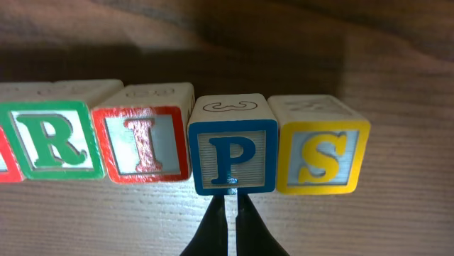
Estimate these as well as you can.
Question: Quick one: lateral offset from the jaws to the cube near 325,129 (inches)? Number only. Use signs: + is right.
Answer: +1.3

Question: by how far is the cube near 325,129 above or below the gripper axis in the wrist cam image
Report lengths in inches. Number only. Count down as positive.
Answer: -1.5

